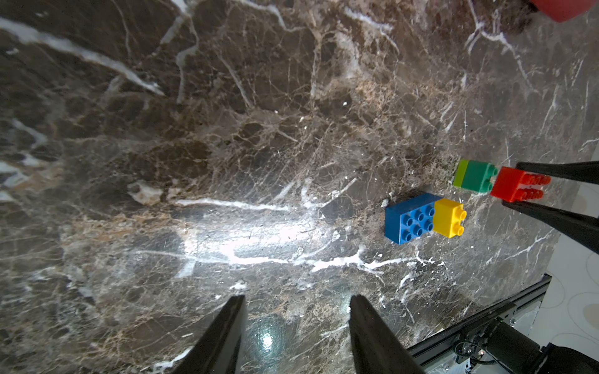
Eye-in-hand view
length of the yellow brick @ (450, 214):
3 cm.
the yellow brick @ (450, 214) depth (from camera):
21 cm.
